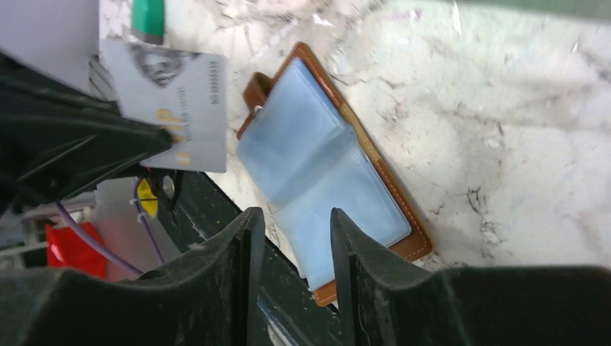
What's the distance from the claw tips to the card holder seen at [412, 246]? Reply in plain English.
The card holder seen at [412, 246] lies roughly 6.6 cm from the fingertips.

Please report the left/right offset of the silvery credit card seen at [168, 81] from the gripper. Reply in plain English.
Laterally, the silvery credit card lies away from the gripper tips by 6.2 cm to the left.

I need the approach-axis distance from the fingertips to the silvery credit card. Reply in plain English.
Ignoring sideways offset, the silvery credit card is ahead of the fingertips along the gripper's pointing direction by 5.0 cm.

